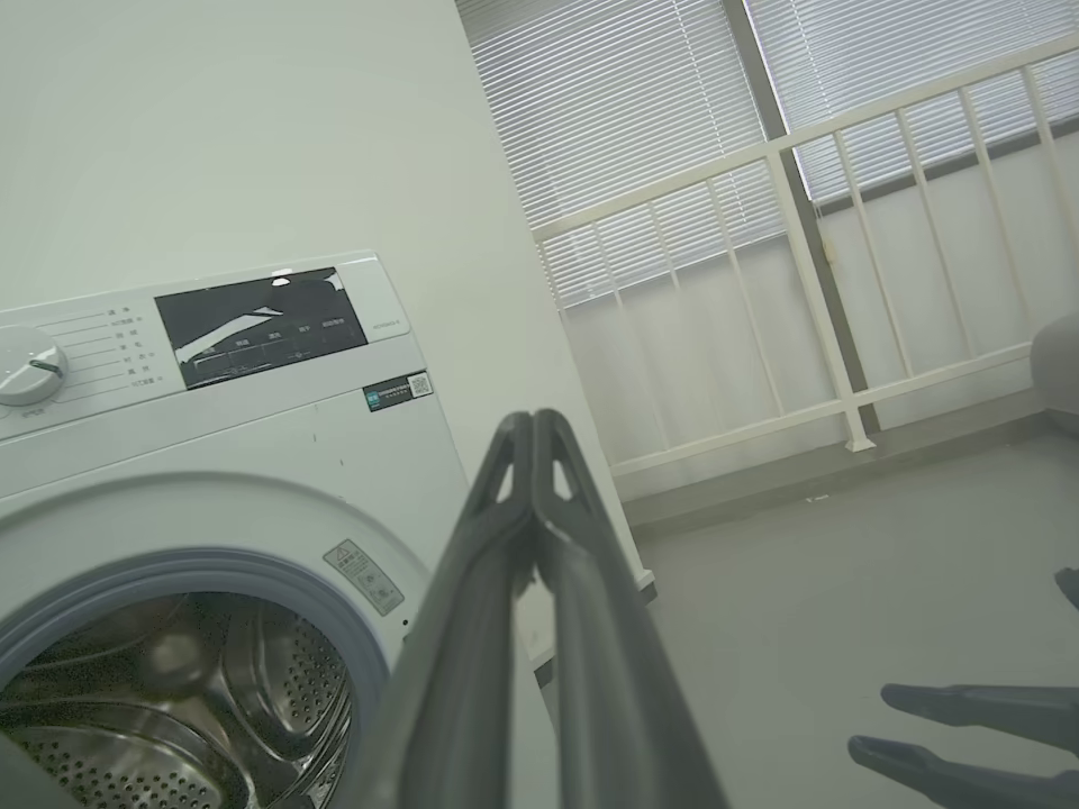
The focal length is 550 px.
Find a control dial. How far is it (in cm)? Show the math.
Position in the image: (16, 365)
Edge pixels: (17, 325), (17, 407)
Size in pixels = 407 − 325 = 82 px
True size ≈ 5.9 cm
Depth = focal length × true size ÷ size in pixels = 550 × 5.9 ÷ 82 = 39.6 cm
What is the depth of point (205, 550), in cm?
43.7
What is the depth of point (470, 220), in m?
1.286
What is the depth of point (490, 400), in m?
1.234
